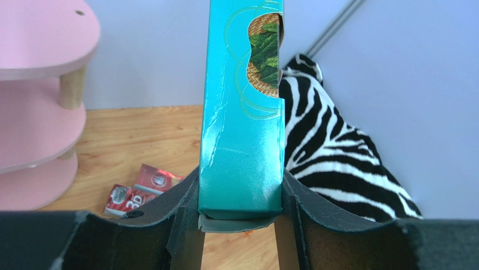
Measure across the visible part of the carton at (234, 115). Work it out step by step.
True size ≈ 3.9 cm
Edges: (203, 114), (283, 117)
Size in pixels = sqrt((283 - 203)^2 + (117 - 114)^2) = 80 px
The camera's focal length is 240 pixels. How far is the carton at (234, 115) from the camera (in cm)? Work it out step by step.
Depth = focal length * true size / size in pixels = 240 * 3.9 / 80 = 11.7 cm
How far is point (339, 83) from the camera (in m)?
0.844
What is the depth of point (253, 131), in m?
0.115
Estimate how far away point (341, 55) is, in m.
0.827
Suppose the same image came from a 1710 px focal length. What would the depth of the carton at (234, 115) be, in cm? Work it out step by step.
Depth = focal length * true size / size in pixels = 1710 * 3.9 / 80 = 83.4 cm
